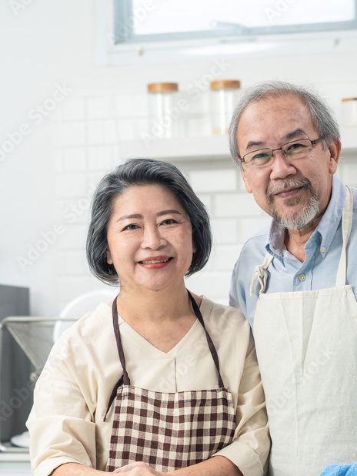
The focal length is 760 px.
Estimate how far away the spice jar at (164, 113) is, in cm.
345.9
